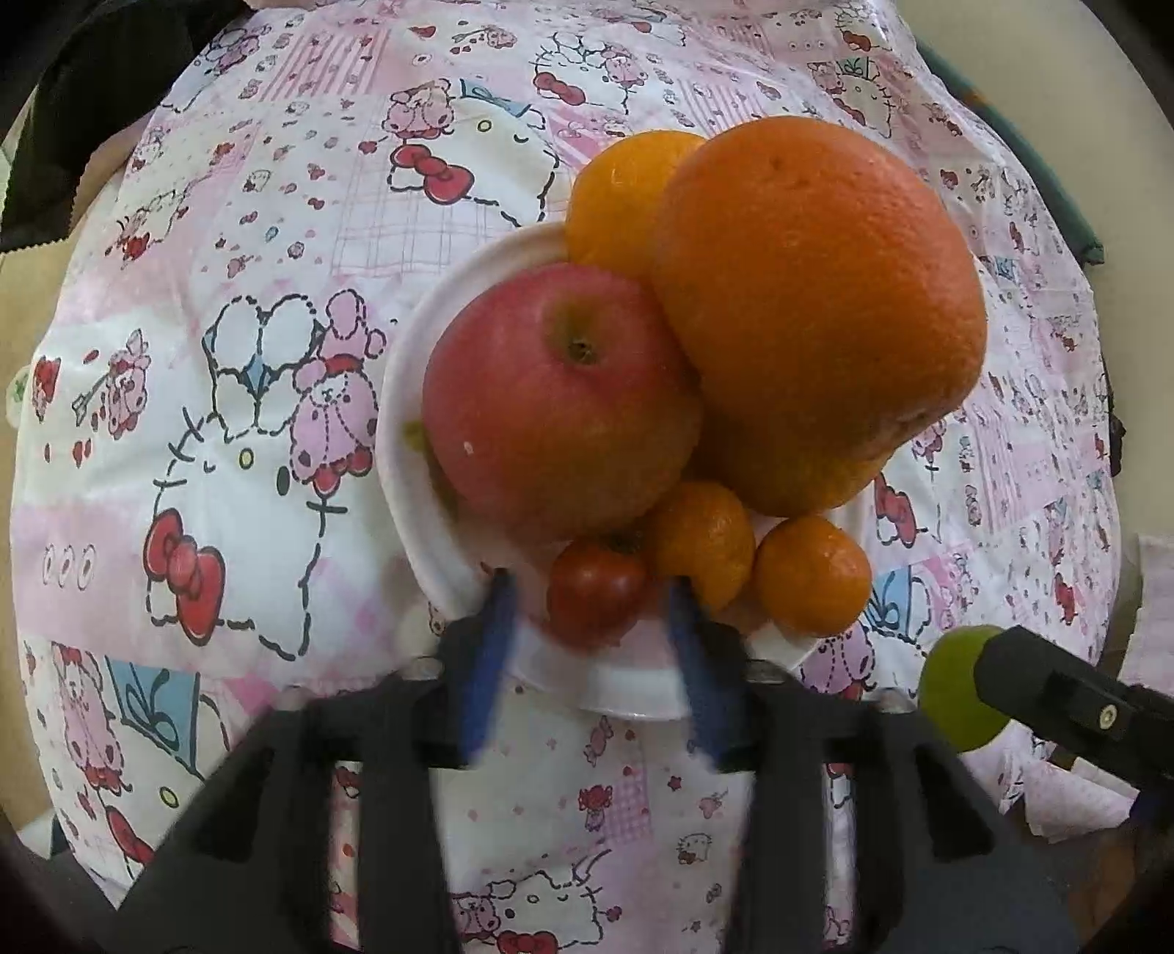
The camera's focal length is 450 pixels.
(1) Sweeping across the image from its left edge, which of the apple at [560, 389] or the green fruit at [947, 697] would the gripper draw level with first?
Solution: the apple
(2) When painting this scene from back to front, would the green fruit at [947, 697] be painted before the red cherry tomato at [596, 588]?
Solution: no
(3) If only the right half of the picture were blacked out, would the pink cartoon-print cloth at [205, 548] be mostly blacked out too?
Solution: no
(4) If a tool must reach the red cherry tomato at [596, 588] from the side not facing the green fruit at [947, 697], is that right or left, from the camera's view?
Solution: left
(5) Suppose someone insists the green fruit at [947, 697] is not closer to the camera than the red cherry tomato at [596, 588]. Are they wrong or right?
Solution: wrong
